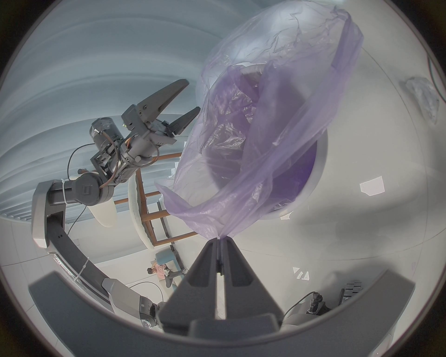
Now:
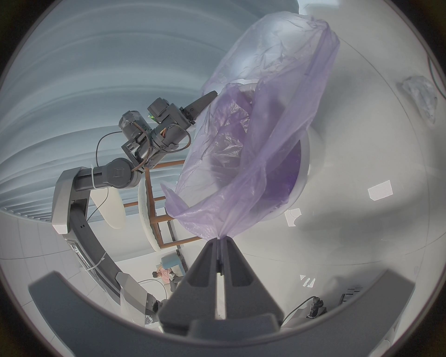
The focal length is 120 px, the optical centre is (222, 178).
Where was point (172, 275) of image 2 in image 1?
[167, 271]
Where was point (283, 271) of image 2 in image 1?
[280, 266]
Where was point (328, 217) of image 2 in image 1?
[327, 212]
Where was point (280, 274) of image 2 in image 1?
[277, 269]
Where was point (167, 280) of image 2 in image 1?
[162, 276]
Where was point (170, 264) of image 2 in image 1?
[165, 259]
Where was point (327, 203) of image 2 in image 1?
[326, 198]
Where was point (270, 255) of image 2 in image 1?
[266, 250]
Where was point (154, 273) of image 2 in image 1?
[149, 270]
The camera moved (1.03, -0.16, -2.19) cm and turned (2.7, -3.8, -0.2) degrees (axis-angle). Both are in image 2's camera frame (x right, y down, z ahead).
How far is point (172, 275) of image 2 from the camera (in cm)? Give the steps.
Same point in image 1: (167, 271)
Lens distortion: too large to triangulate
Estimated depth ≈ 240.0 cm
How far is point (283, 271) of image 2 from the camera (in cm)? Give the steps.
Same point in image 1: (280, 266)
Lens distortion: too large to triangulate
Estimated depth ≈ 39.8 cm
